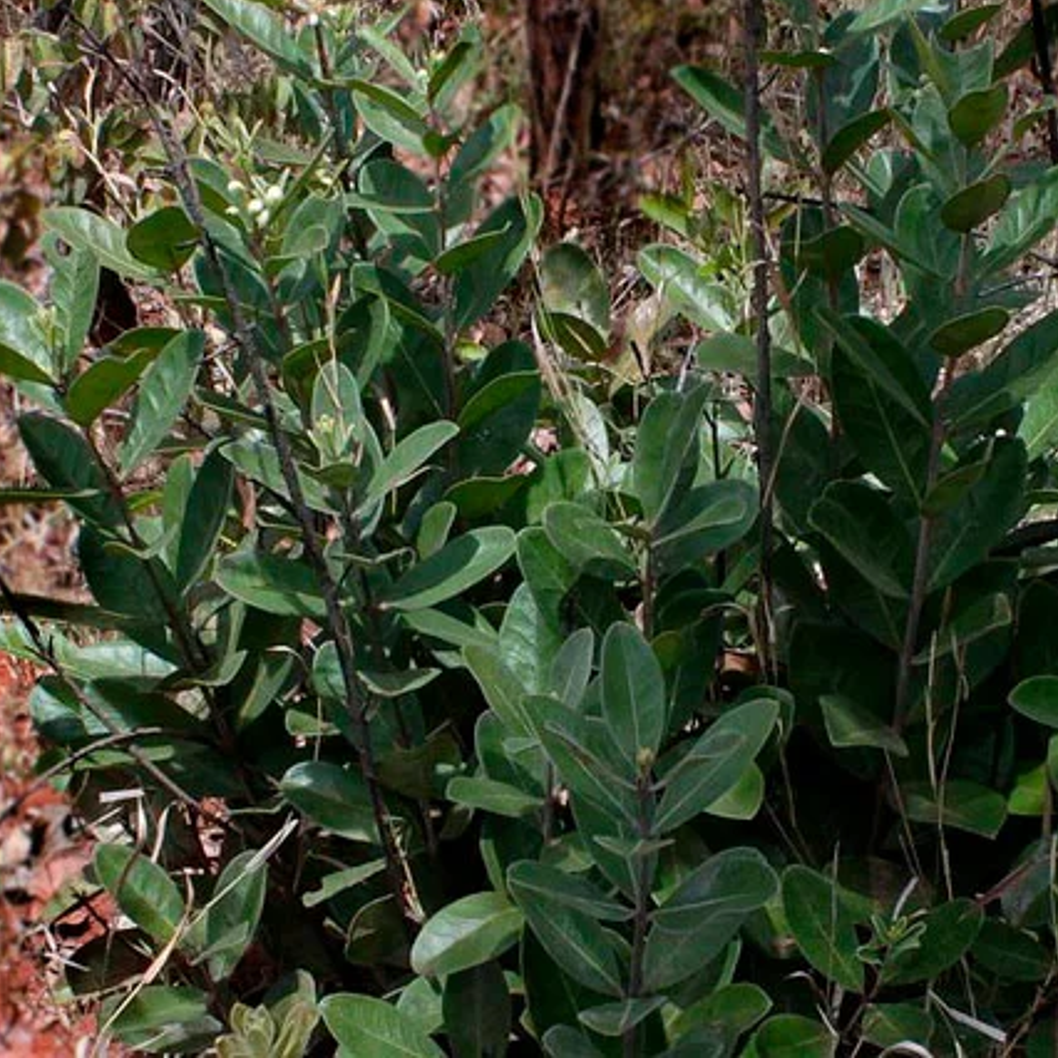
1. Where along the depth axis is the branch located at (x=294, y=490), counting from the camera? Reply in plain English.
That's 1.39 m.
2. How much distance separates the camera from the thin vertical stick located at (x=1056, y=135)? Reply in plain English.
Looks like 1.62 m.
3. What is the distance between the camera and the green leaf located at (x=880, y=403)? Reply in plain English.
Somewhere near 1.44 m.
4. Depth reading at the spot at pixel (x=892, y=535)? Reply in plain English.
I'd say 1.46 m.
5. How much is the distance from the thin vertical stick located at (x=1056, y=135) to the branch located at (x=294, y=490)? Reply in plain English.
Roughly 0.51 m in a straight line.
6. Give the depth of the spot at pixel (x=910, y=550) relative to the camera. Reply in plain English.
The depth is 1.46 m.
